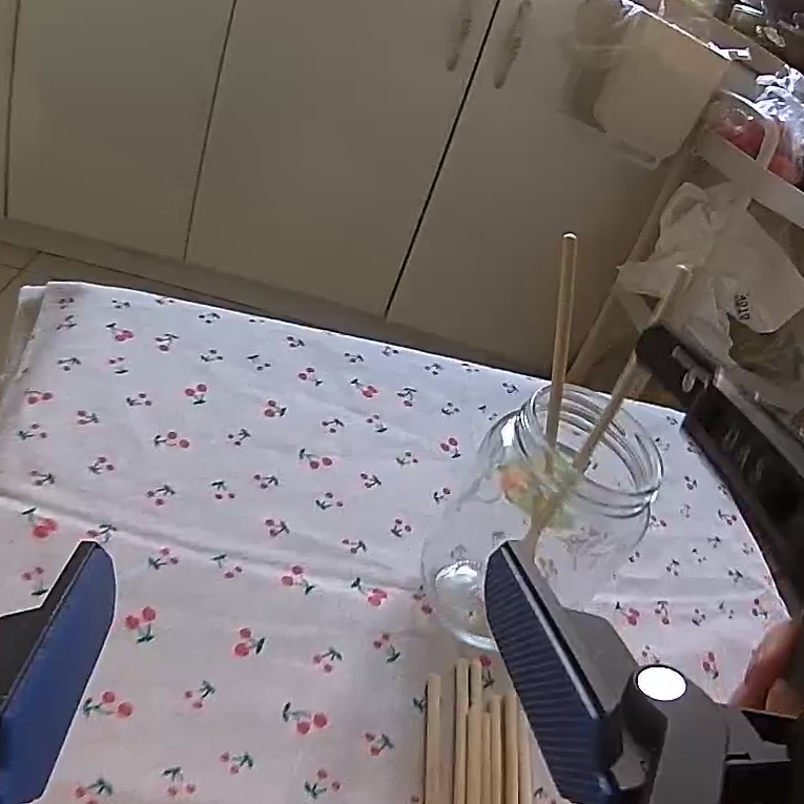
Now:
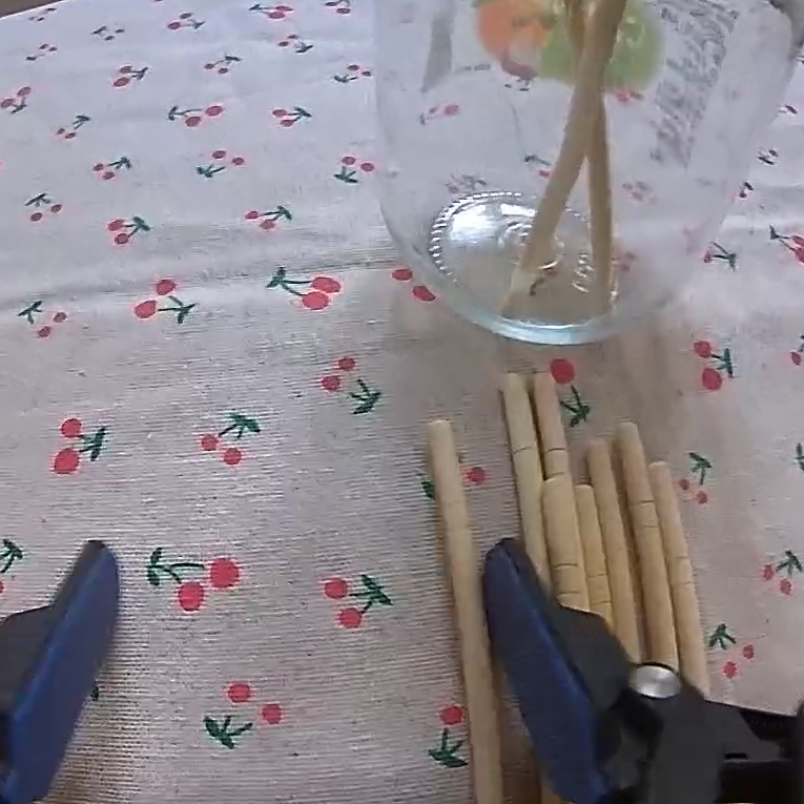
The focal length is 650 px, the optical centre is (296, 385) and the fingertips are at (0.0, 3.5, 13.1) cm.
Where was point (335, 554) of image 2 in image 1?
[371, 724]
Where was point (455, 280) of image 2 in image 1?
[443, 605]
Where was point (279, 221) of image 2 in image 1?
[359, 550]
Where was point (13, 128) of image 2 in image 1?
[196, 417]
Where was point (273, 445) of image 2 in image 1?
[347, 667]
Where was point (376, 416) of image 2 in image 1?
[396, 665]
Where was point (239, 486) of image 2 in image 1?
[330, 683]
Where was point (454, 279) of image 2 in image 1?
[443, 604]
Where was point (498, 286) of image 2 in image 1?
[464, 613]
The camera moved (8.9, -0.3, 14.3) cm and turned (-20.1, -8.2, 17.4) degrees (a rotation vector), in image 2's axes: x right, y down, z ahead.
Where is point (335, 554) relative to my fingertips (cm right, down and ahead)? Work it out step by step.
Match in image 1: (371, 724)
Lens distortion: too large to triangulate
Depth ≈ 12.9 cm
Right of the camera = (x − centre x) × depth / focal length = (335 − 296) × 12.9 / 650 = 0.8 cm
Down from the camera = (y − centre y) × depth / focal length = (554 − 385) × 12.9 / 650 = 3.4 cm
From the fingertips = (right, down, depth) − fingertips = (0.8, 3.4, 12.9) − (0.0, 3.5, 13.1) = (0.8, -0.1, -0.2) cm
Would closing now pinch that exact spot? yes
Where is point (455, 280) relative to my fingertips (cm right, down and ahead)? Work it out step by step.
Match in image 1: (443, 605)
Lens distortion: too large to triangulate
Depth ≈ 14.7 cm
Right of the camera ≈ 3.7 cm
Down from the camera ≈ -2.5 cm
From the fingertips = (right, down, depth) − fingertips = (3.7, -2.5, 14.7) − (0.0, 3.5, 13.1) = (3.7, -6.0, 1.6) cm
Would closing now pinch that exact spot? no
